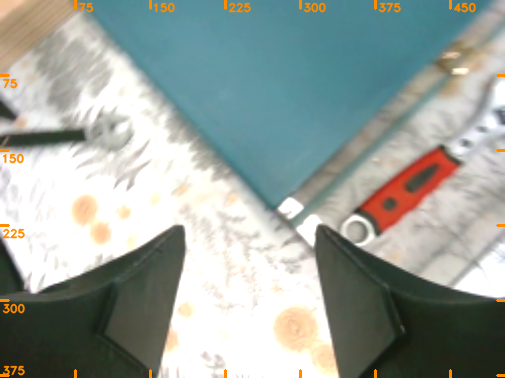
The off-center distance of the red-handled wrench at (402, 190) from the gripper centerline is 14.5cm to the right.
